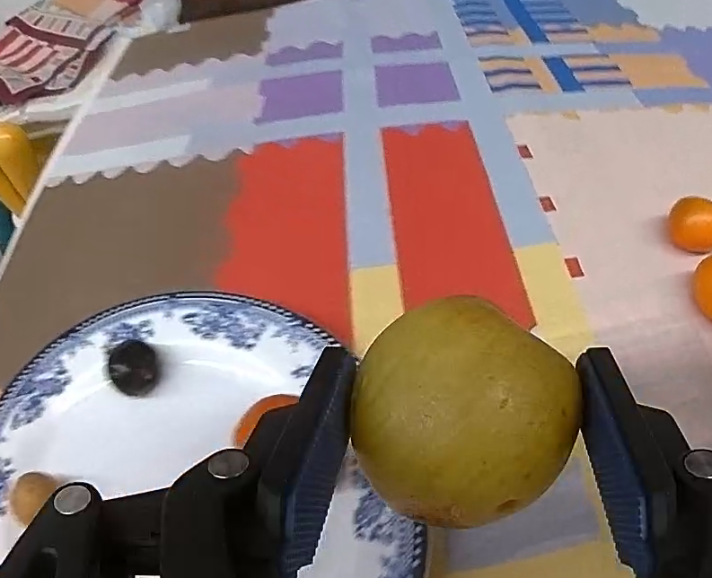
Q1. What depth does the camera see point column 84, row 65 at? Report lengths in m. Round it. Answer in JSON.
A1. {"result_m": 1.02}

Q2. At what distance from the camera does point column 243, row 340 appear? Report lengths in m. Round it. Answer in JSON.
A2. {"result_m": 0.25}

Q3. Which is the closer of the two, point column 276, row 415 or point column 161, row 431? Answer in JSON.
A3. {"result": "point column 276, row 415"}

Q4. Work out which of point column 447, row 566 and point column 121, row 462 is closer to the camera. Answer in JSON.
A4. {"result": "point column 447, row 566"}

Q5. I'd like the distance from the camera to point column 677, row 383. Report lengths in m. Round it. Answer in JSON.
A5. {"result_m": 0.21}

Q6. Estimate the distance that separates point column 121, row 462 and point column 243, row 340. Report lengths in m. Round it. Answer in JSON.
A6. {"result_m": 0.08}

